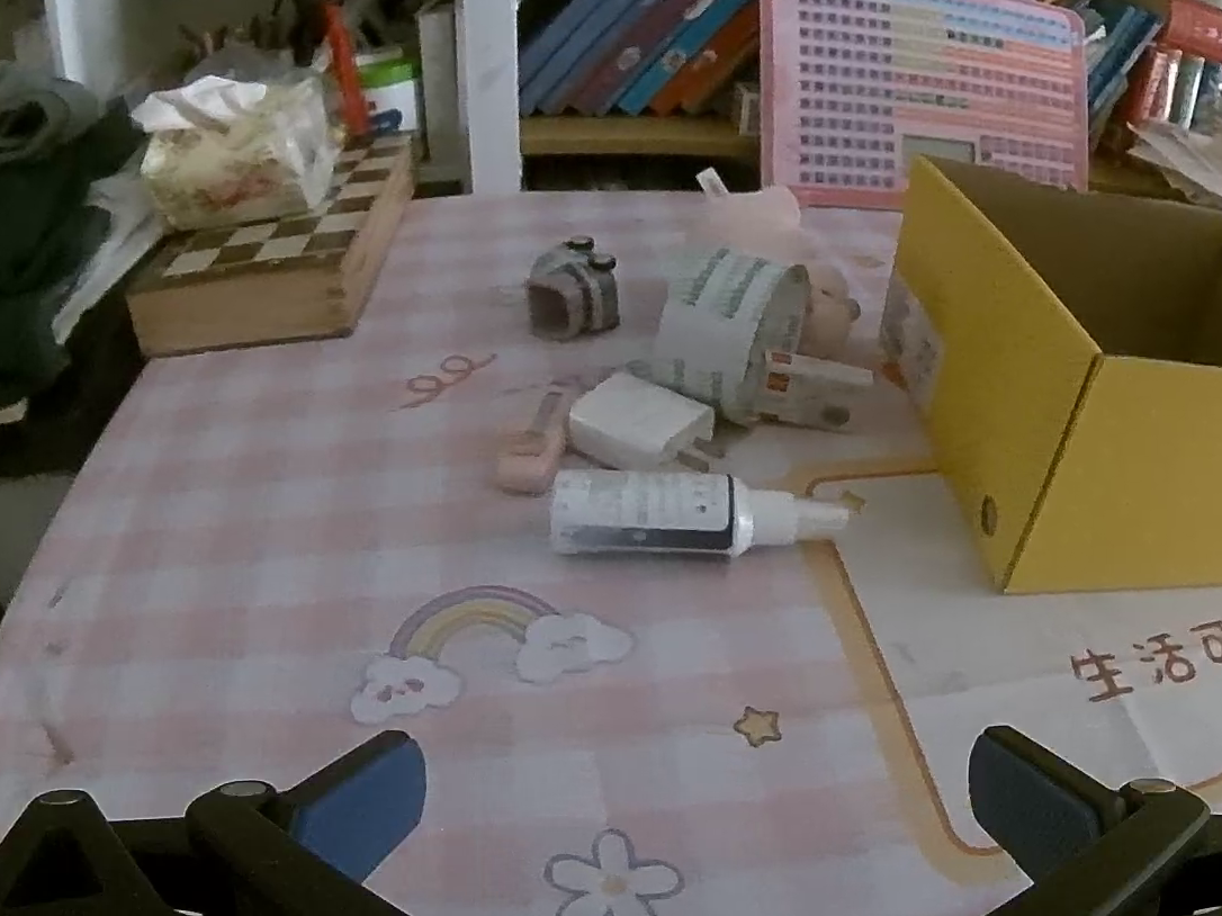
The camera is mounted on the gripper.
is there a wooden chessboard box here
yep

Locate a white spray bottle with one point.
(664,518)

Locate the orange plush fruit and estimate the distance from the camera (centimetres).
No orange plush fruit in view, so I can't say.

At which pixel can you see the tissue pack, and how far away, in centimetres?
(236,152), 42 cm

